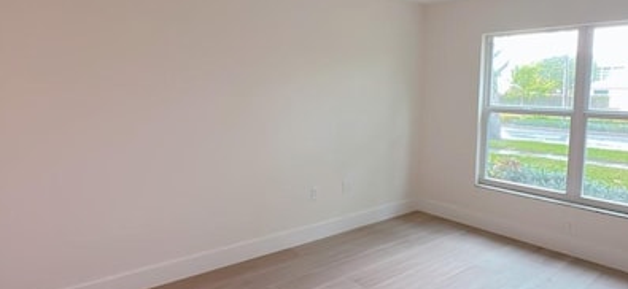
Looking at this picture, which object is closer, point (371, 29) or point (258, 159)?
point (258, 159)

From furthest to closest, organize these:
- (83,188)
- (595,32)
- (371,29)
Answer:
(371,29), (595,32), (83,188)

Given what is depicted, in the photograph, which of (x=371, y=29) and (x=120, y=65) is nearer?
(x=120, y=65)

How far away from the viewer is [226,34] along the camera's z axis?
3078mm

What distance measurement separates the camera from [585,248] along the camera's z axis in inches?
130

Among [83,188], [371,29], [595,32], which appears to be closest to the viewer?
[83,188]

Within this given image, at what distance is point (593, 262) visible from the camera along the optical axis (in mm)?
3229

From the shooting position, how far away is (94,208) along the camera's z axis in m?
2.71

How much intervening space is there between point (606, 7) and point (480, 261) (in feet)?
7.43

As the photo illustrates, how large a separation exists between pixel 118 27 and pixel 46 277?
1.57m

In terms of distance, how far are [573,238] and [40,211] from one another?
3.92 meters

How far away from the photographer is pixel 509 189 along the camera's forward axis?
12.9 ft

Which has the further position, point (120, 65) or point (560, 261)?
point (560, 261)

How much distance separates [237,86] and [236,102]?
12 cm

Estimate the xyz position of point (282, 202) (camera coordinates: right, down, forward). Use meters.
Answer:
(-0.26, 0.49, 3.58)

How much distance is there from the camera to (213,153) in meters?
3.15

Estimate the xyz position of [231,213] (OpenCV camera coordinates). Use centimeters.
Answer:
(-64, 54, 330)

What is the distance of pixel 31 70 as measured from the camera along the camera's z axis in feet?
7.94

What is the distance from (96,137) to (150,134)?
317mm

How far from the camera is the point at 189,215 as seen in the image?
3095mm

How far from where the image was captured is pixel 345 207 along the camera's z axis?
4.06 metres

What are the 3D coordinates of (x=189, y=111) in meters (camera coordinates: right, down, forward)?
(-0.87, -0.24, 2.99)

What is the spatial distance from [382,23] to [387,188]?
5.71 ft
